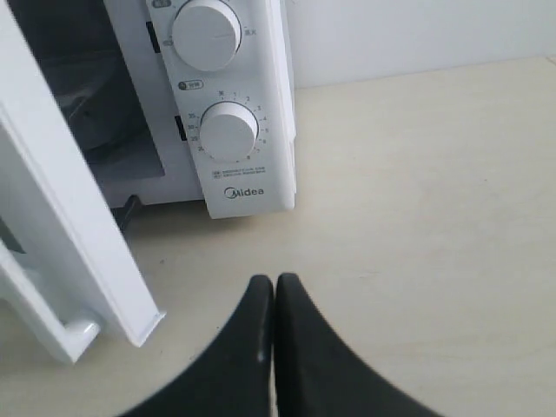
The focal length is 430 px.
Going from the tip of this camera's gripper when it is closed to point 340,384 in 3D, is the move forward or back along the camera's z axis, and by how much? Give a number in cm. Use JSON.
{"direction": "back", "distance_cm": 5.3}

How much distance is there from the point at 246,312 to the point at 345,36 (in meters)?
0.58

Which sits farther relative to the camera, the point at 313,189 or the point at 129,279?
the point at 313,189

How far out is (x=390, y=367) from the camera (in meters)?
0.27

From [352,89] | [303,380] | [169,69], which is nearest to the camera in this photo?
[303,380]

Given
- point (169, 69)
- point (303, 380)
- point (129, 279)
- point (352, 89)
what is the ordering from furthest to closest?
point (352, 89) → point (169, 69) → point (129, 279) → point (303, 380)

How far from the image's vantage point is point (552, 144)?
441 millimetres

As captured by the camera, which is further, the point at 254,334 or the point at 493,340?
the point at 493,340

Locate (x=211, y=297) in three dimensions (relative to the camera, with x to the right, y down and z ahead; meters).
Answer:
(-0.052, 0.085, 0.342)

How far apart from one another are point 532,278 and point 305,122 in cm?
32.8

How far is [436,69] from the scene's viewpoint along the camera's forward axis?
634 mm

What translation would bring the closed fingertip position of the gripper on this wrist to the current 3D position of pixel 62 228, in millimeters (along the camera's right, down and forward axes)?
(-105, -16, 89)

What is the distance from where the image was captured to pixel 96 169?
437mm

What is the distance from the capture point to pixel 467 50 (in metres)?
0.62

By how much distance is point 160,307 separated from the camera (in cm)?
34.2

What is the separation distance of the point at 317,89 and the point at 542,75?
0.981 ft

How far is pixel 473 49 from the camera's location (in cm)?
61.7

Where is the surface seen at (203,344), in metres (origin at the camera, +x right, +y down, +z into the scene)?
(-0.052, 0.110, 0.307)

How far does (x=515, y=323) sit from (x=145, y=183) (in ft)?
1.06

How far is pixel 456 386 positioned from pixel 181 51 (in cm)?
27.9

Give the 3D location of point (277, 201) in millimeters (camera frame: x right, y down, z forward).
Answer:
(1, 10, 382)

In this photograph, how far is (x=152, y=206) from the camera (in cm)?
45.7

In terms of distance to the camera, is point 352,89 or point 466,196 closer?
point 466,196

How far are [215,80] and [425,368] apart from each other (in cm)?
24.3

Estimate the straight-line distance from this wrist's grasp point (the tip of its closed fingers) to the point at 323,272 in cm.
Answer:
23.1

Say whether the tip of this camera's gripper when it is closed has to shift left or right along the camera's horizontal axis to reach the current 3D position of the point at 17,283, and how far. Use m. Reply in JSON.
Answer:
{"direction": "left", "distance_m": 0.132}

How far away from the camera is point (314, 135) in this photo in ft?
1.74
